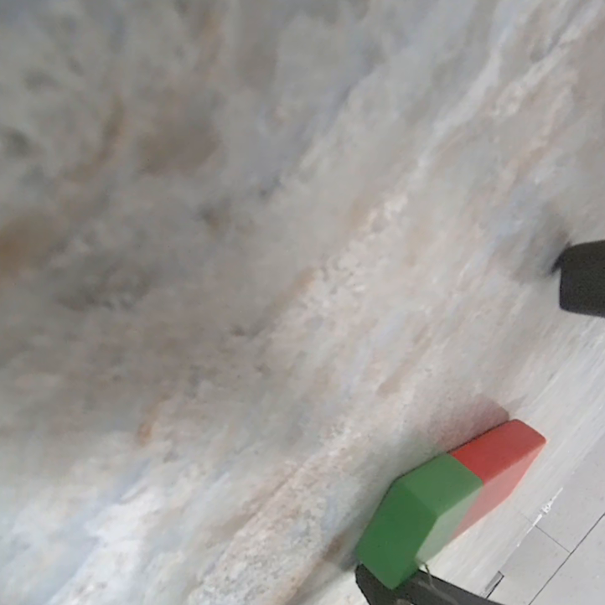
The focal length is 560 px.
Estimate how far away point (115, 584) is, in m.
0.088
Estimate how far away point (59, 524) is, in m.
0.071
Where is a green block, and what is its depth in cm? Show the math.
Location: (421, 509)
Opposite edges: (373, 573), (459, 462)
Apparent size = sqrt((459 - 373)**2 + (573 - 462)**2) = 140 px
Actual size ~ 4.1 cm
Distance from the camera = focal length * actual size / apparent size = 560 * 4.1 / 140 = 16.4 cm
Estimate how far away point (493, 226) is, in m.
0.109
